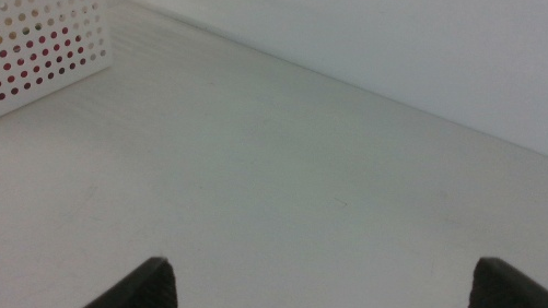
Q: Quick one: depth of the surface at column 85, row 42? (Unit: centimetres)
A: 64.8 centimetres
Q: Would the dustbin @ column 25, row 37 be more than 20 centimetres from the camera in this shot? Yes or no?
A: yes
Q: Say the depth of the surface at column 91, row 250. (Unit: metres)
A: 0.460 metres
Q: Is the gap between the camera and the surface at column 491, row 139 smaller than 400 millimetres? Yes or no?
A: no
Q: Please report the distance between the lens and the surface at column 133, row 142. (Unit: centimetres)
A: 58.6 centimetres
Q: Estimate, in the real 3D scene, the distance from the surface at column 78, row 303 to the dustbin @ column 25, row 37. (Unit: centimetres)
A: 32.3 centimetres
